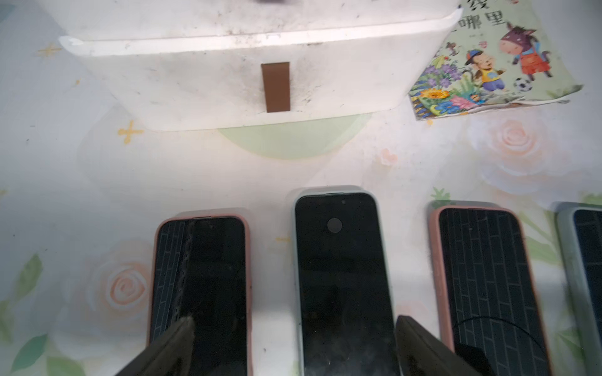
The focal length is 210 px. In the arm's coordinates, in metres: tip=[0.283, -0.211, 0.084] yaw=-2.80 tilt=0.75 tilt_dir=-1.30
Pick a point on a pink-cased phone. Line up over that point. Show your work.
Pink-cased phone: at (222, 214)
Going straight down, the gripper lands at: (287, 297)
Gap right in the image ≈ -0.055 m
Gap up in the image ≈ 0.061 m
Image right, in the arm's axes = (cos(yaw), sin(yaw)) = (cos(-2.80), sin(-2.80)) = (-0.942, -0.335)
Image up, in the arm's axes = (-sin(yaw), cos(yaw)) = (0.335, -0.942)
Move = gap right × image right + gap up × image up = -0.055 × (-0.942, -0.335) + 0.061 × (0.335, -0.942) = (0.072, -0.039) m
Goal = tip + move = (0.283, -0.211) + (0.072, -0.039) = (0.355, -0.250) m
Length of the move = √(0.072² + (-0.039)²) = 0.082 m
Lined up to begin with (within 0.02 m)? 0.082 ≥ 0.02, so no
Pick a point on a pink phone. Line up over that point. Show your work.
Pink phone: at (490, 323)
Going straight down, the gripper lands at: (287, 297)
Gap right in the image ≈ 0.156 m
Gap up in the image ≈ -0.018 m
Image right, in the arm's axes = (cos(yaw), sin(yaw)) = (cos(-2.80), sin(-2.80)) = (-0.942, -0.335)
Image up, in the arm's axes = (-sin(yaw), cos(yaw)) = (0.335, -0.942)
Move = gap right × image right + gap up × image up = 0.156 × (-0.942, -0.335) + (-0.018) × (0.335, -0.942) = (-0.153, -0.035) m
Goal = tip + move = (0.283, -0.211) + (-0.153, -0.035) = (0.130, -0.246) m
Length of the move = √((-0.153)² + (-0.035)²) = 0.157 m
Lined up to begin with (within 0.02 m)? 0.157 ≥ 0.02, so no
